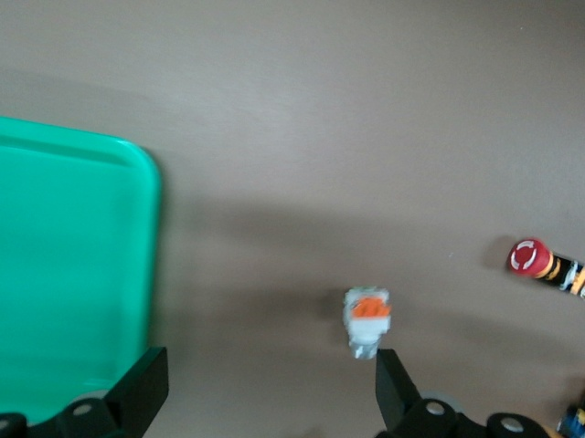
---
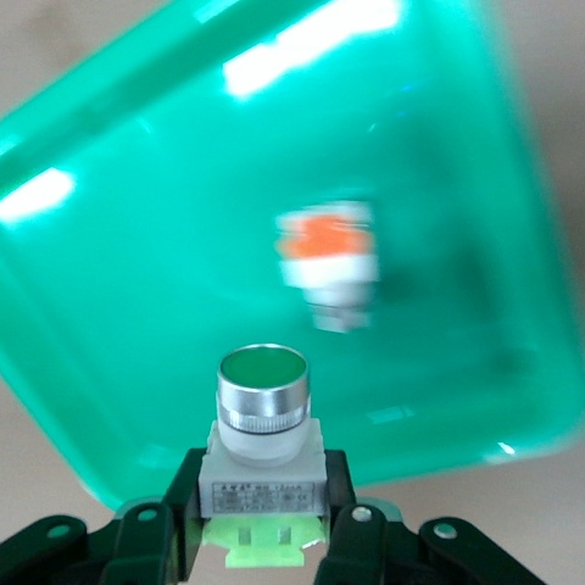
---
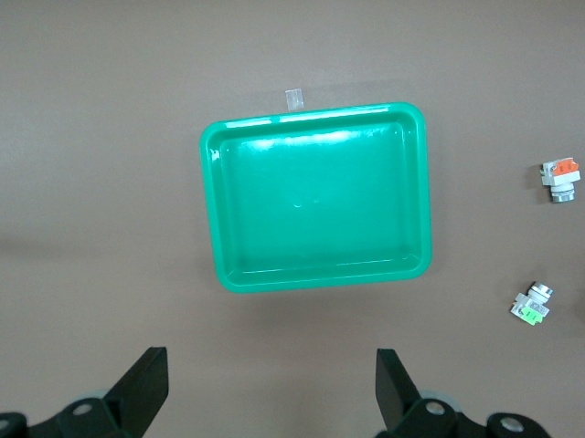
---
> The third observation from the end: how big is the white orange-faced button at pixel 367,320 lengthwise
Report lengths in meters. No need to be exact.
roughly 0.07 meters
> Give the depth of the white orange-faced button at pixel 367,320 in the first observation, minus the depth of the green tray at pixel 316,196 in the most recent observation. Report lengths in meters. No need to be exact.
-0.21 meters
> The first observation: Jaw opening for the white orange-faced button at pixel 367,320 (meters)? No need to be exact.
roughly 0.05 meters
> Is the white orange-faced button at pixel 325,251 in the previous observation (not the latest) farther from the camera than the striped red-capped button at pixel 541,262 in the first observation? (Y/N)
N
